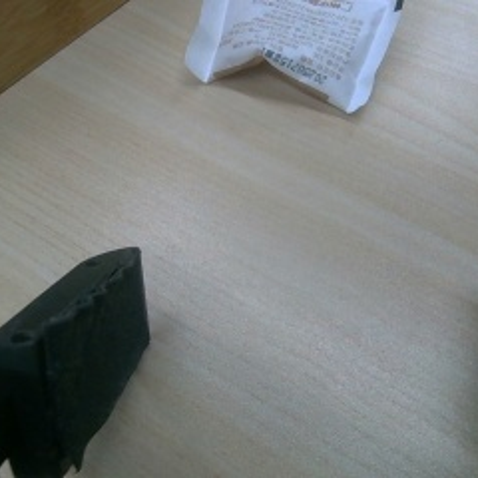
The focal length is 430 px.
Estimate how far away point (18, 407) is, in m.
0.06
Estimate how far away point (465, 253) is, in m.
0.11
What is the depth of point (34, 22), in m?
0.13
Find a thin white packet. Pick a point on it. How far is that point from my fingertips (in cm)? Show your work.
Where the fingertips would meet: pixel (322, 264), depth ≈ 11.2 cm
Thin white packet: pixel (321, 38), depth ≈ 13.1 cm
Forward = object depth − fingertip depth = 13.1 − 11.2 = 1.9 cm
Right of the fingertips ≈ 0.1 cm
Down from the fingertips ≈ -6.7 cm
Total distance = √(forward² + right² + down²) = √(1.9² + 0.1² + (-6.7)²) = 7.0 cm
